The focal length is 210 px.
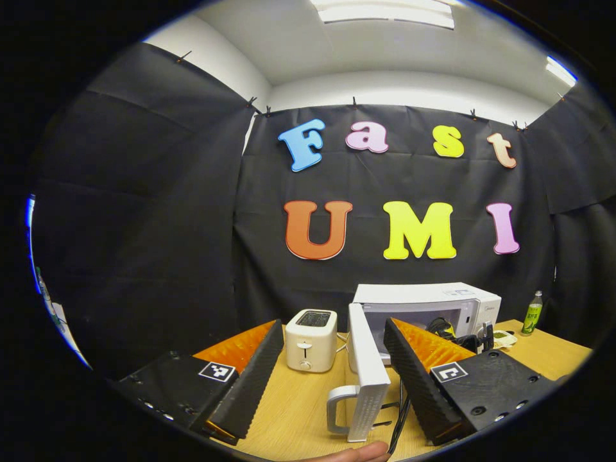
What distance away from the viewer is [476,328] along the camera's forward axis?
0.983 feet

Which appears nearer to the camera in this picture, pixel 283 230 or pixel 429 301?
pixel 429 301

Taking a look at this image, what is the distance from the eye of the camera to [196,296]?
68.5 cm

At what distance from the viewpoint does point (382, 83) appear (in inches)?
42.60

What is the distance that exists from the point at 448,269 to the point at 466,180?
19.42 inches

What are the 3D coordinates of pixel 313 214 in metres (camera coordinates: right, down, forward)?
(0.022, -0.079, 0.871)

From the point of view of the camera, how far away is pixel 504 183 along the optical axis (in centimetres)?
63.9

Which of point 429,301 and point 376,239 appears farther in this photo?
point 376,239

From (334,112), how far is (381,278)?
1000 mm

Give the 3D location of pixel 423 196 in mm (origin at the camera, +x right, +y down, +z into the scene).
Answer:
(494, -177, 776)

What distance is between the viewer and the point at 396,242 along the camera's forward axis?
772 mm

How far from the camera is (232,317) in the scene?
0.801 m

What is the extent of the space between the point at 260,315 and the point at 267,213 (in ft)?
1.728

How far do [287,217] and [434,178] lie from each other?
69.5 centimetres

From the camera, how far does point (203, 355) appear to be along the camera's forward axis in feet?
0.272

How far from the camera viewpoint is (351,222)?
2.717 ft

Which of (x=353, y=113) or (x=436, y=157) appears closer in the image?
(x=436, y=157)

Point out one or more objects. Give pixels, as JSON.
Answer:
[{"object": "pale wooden worktop", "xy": [303, 410]}, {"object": "door", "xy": [368, 373]}, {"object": "white ceiling", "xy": [381, 45]}]
